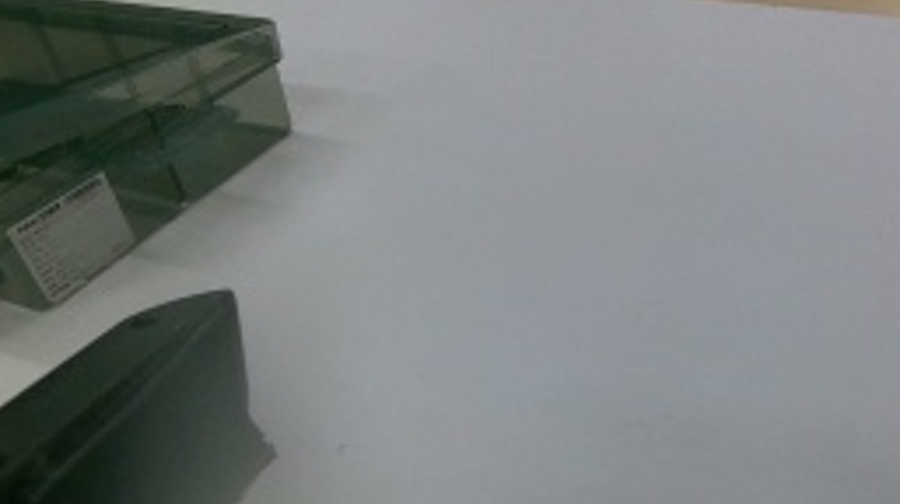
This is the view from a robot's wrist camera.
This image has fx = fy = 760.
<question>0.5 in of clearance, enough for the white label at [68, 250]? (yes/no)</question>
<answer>no</answer>
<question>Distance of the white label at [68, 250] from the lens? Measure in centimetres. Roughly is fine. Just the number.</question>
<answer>24</answer>
